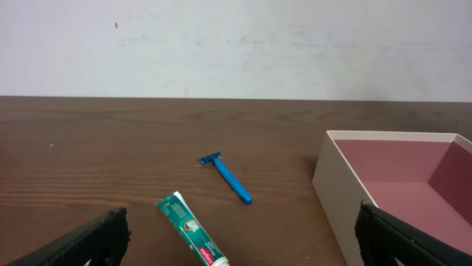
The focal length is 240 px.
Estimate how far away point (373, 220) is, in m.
0.075
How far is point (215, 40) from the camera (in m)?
0.542
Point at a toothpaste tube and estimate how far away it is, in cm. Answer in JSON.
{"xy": [172, 206], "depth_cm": 29.8}
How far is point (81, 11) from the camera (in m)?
0.493
